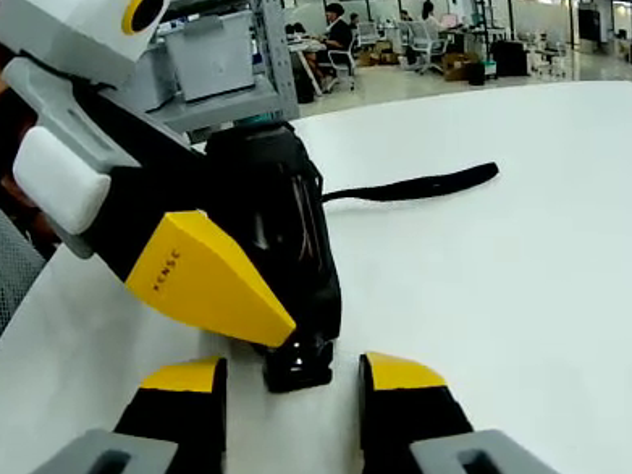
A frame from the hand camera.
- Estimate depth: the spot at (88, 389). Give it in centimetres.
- About 12.8cm from the camera.
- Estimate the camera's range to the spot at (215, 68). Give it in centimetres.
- 96.2cm from the camera.
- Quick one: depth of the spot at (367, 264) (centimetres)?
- Roughly 18.6cm.
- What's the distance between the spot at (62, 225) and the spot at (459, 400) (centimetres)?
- Around 14.2cm, point to point.
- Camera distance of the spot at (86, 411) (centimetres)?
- Roughly 11.7cm from the viewpoint.
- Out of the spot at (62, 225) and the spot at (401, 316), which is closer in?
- The nearer one is the spot at (62, 225).
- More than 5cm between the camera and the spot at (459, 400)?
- Yes
